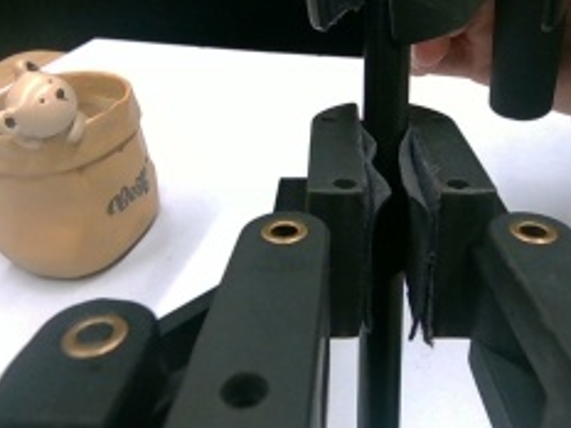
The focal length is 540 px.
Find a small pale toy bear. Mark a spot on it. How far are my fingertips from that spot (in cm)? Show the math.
Where the fingertips would meet: pixel (389, 181), depth ~ 11.2 cm
Small pale toy bear: pixel (35, 109), depth ~ 21.5 cm
Forward = object depth - fingertip depth = 21.5 - 11.2 = 10.3 cm
Right of the fingertips ~ -13.4 cm
Down from the fingertips ~ -2.7 cm
Distance = sqrt(forward**2 + right**2 + down**2) = sqrt(10.3**2 + (-13.4)**2 + (-2.7)**2) = 17.1 cm
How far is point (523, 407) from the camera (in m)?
0.070
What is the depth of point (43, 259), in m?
0.255
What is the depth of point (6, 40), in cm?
129.0
